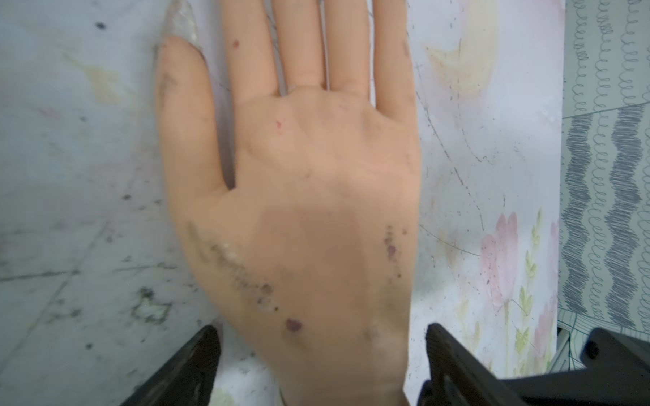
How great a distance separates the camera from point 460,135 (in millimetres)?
202

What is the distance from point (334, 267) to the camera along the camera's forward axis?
79 millimetres

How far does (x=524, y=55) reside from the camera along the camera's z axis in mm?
281

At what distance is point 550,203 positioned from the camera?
371 mm

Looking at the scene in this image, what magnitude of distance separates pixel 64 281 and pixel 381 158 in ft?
0.344

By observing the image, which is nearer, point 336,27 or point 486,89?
point 336,27

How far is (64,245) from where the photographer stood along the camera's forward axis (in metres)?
0.070

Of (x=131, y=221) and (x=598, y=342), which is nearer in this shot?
(x=131, y=221)

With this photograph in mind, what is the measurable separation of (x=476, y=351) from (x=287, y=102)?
0.280 meters

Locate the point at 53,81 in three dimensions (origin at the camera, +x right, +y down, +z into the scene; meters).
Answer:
(-0.076, -0.032, 0.067)

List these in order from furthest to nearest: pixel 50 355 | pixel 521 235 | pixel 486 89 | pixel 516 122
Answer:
pixel 521 235
pixel 516 122
pixel 486 89
pixel 50 355

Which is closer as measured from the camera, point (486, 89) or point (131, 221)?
point (131, 221)

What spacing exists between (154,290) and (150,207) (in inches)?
1.07

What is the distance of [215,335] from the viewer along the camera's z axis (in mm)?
94

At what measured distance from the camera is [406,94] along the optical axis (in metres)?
0.098

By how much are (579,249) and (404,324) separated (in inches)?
22.87

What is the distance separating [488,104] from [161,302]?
0.285 meters

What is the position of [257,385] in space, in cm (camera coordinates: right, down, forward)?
(-3.0, 7.6, 10.7)

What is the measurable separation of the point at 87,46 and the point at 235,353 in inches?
4.39

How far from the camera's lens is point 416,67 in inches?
6.44

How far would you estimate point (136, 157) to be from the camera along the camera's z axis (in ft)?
0.258

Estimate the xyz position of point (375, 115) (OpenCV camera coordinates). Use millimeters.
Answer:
(19, -31, 92)

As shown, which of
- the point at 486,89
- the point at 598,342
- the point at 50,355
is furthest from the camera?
the point at 486,89
